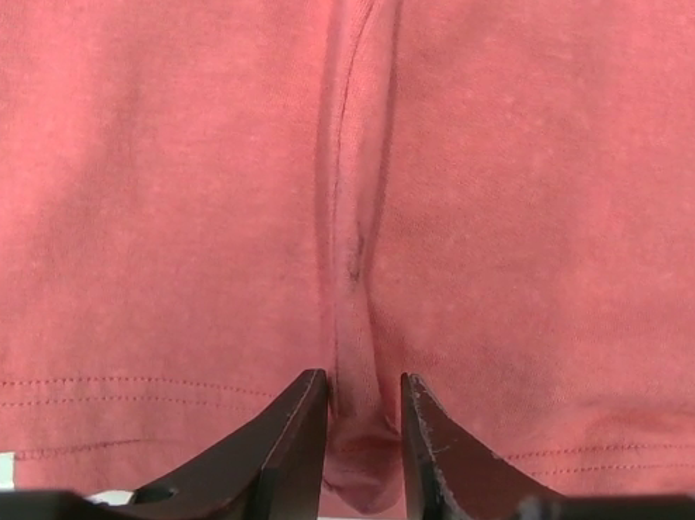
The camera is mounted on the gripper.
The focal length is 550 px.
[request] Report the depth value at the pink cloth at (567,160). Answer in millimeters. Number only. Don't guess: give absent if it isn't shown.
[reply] 160
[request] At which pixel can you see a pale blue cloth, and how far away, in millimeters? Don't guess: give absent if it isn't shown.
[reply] absent
